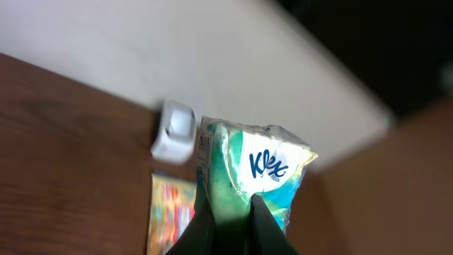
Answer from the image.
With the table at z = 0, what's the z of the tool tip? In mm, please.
Approximately 379 millimeters
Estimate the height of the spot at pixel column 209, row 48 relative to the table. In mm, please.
Approximately 225 millimeters
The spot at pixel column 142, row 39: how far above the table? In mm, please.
Approximately 164 millimeters
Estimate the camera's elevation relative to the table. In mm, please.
Approximately 450 millimeters
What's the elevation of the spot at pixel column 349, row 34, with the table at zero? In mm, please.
Approximately 444 millimeters
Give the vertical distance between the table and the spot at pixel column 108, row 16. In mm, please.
Approximately 173 millimeters
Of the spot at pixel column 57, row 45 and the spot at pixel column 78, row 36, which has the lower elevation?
The spot at pixel column 57, row 45
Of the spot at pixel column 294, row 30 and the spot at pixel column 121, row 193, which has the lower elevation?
The spot at pixel column 121, row 193
